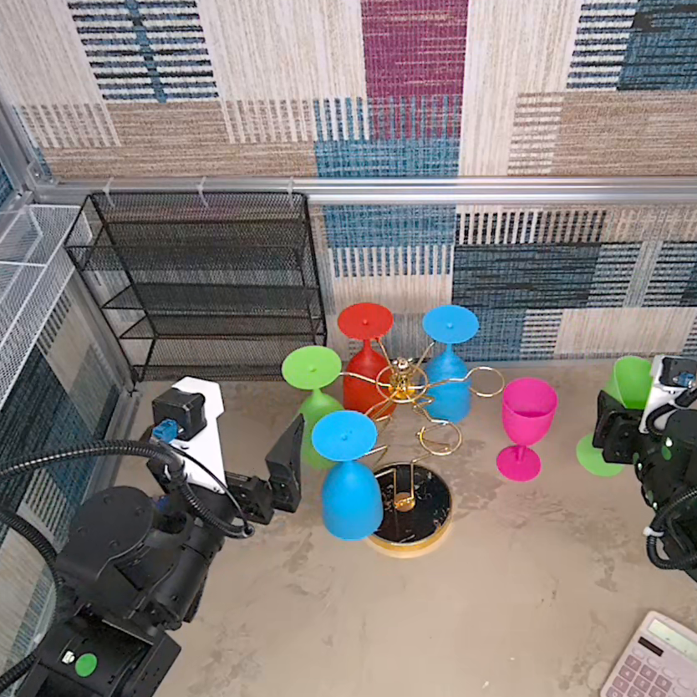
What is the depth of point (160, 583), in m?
0.458
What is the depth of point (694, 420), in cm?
64.6
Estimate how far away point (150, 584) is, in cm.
44.9
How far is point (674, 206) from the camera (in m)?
1.018
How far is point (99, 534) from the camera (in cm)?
42.2
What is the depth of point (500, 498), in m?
1.042
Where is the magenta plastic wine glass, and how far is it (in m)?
(528, 406), 0.956 m
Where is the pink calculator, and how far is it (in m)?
(663, 663), 0.845 m
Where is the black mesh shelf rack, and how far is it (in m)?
(160, 270), 1.090 m
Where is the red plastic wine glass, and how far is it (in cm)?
(366, 384), 79.7 cm
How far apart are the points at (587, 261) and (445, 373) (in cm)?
39.1
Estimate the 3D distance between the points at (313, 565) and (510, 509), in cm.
32.6
